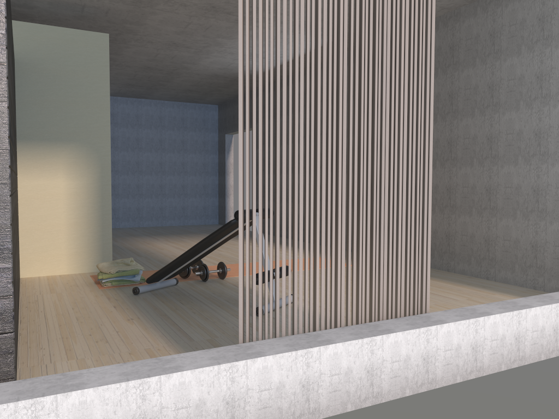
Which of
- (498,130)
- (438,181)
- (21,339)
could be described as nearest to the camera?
(21,339)

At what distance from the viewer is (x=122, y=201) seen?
10322 mm

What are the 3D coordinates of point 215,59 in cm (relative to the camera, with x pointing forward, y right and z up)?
(712, -94, 220)

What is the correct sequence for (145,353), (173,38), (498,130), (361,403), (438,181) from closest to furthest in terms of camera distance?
(361,403), (145,353), (498,130), (438,181), (173,38)

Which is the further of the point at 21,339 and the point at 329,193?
the point at 21,339

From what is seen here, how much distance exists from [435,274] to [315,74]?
3463mm

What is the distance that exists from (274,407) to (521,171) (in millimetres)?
3538

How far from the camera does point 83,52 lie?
4.99 metres

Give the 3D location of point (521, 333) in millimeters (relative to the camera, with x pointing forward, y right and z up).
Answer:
(2627, 1311, -674)

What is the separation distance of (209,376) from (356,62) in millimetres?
1536

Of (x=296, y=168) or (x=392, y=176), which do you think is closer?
(x=296, y=168)

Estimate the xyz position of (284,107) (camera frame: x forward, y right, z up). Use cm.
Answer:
(212, 2, 45)

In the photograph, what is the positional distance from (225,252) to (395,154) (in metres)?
4.47

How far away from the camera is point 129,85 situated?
899cm

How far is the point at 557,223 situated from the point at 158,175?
8.28 metres

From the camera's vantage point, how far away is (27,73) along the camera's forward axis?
15.6ft

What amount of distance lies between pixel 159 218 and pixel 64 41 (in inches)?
241

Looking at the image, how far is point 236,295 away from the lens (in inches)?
161

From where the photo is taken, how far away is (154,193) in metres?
10.6

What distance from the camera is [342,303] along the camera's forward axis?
232 cm

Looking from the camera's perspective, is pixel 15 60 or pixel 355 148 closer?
pixel 355 148

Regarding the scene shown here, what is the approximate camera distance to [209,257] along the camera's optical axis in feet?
20.4

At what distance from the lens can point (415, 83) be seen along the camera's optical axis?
2466 millimetres
